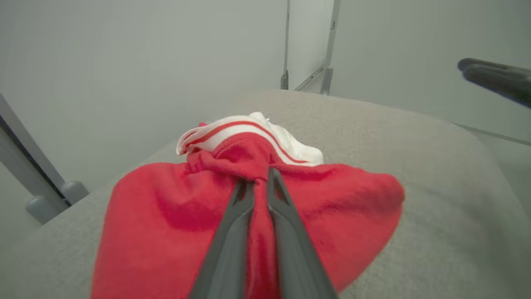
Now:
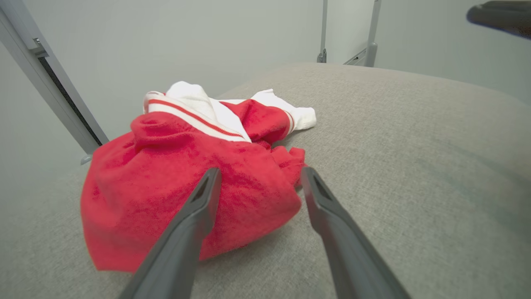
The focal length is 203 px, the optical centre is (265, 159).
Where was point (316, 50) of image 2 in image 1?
[279, 71]
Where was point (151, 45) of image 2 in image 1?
[114, 70]
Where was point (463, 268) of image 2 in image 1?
out of view
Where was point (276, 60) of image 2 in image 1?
[245, 81]
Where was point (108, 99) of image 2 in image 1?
[61, 133]
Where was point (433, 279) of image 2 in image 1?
out of view
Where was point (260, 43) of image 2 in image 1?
[230, 65]
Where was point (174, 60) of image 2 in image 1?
[142, 85]
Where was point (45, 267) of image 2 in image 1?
out of view
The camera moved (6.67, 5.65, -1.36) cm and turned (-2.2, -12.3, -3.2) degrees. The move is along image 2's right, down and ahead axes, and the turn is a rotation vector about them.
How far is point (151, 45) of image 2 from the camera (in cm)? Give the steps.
Match in image 1: (114, 70)
Lens distortion: small
Corrected for the turn = (114, 70) rotated by (2.2, 12.3, 3.2) degrees = (176, 65)
Disparity in x = 176 − 151 = 25 px
Pixels from centre = 176 − 265 = -89 px
Depth = (focal length × move right − pixels from centre × move ahead) ÷ disparity = (203 × 6.67 − (-89) × (-1.36)) ÷ 25 = (1354.01 − 121.04) ÷ 25 = 1232.97 ÷ 25 = 49.3 cm
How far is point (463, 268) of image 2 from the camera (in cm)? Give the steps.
Match in image 1: out of view, so can't triangulate
Estimated depth ≈ 12.8 cm
